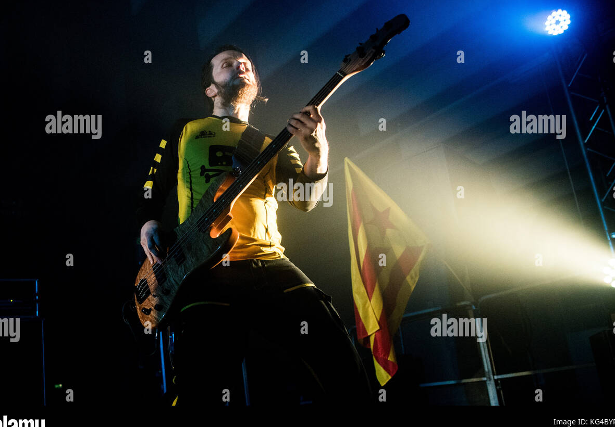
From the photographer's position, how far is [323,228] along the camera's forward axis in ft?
20.9

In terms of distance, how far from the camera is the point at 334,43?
201 inches

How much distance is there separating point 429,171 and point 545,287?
195 centimetres

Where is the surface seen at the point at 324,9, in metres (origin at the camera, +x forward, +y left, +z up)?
(4.76, -0.16, 1.98)

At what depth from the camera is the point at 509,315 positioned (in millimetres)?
5453

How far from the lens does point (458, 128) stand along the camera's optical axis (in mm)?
6574

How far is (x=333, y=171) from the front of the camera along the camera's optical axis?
660 cm

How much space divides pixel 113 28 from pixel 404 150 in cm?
406

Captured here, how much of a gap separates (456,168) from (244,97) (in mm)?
4492

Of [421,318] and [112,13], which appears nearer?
[112,13]

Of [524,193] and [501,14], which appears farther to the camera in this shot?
[524,193]

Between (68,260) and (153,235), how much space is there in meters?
4.05

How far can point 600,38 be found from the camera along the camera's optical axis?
14.3ft

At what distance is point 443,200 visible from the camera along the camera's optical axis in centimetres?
615

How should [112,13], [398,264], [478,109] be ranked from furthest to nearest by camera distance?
[478,109], [398,264], [112,13]

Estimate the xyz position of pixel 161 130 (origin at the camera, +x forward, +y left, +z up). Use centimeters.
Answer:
(547, 162, 93)

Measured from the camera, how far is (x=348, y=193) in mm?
5567

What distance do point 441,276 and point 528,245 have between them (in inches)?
59.1

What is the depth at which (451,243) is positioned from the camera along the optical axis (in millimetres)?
5890

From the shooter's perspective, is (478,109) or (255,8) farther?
(478,109)

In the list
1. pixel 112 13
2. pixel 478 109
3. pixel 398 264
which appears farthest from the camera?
pixel 478 109

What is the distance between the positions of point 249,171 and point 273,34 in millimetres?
3278

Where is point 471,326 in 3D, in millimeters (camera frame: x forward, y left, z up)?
(5306, -1777, -1220)
